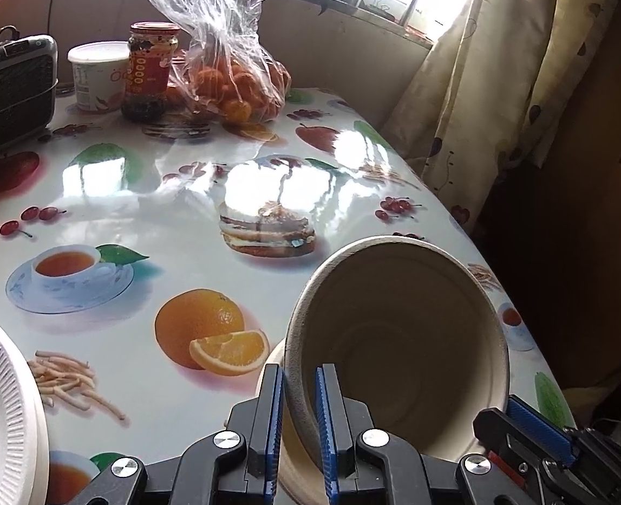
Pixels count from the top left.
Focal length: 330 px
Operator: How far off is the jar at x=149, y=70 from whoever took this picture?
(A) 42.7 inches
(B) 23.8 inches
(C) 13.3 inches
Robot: C
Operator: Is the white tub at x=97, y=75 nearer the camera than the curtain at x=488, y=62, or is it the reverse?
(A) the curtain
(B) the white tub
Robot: B
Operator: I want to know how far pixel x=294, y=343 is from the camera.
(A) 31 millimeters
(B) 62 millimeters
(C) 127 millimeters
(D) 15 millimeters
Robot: C
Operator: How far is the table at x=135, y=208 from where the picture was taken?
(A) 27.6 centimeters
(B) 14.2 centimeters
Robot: A
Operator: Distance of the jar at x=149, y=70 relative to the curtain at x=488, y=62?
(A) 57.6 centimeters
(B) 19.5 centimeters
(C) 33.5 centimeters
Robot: A
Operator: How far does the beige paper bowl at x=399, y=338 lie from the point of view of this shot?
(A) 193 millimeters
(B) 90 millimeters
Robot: A
